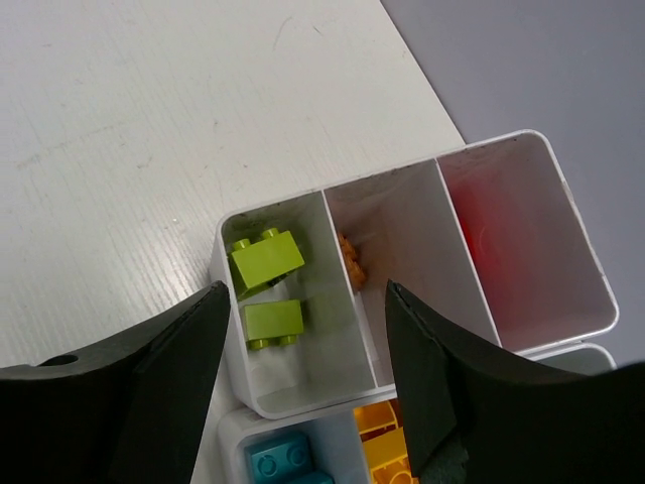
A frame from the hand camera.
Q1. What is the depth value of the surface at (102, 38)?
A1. It's 26.2 cm away.

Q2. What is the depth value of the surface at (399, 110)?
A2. It's 33.6 cm away.

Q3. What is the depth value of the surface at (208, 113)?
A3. It's 27.4 cm away.

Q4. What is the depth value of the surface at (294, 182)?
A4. It's 28.3 cm away.

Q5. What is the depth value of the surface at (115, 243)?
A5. It's 23.1 cm away.

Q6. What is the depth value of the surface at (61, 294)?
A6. It's 21.5 cm away.

